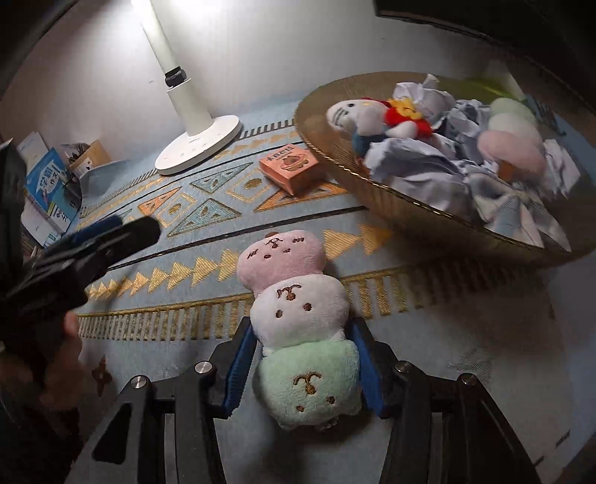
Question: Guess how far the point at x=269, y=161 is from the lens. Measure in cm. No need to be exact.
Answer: 20 cm

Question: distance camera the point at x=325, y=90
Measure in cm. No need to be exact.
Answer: 17 cm

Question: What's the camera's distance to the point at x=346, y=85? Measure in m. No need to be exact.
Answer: 0.18 m

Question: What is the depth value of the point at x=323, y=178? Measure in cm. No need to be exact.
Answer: 20 cm

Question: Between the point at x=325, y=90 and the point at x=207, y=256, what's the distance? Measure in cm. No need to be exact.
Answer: 19 cm

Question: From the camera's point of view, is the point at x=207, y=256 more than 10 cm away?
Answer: yes

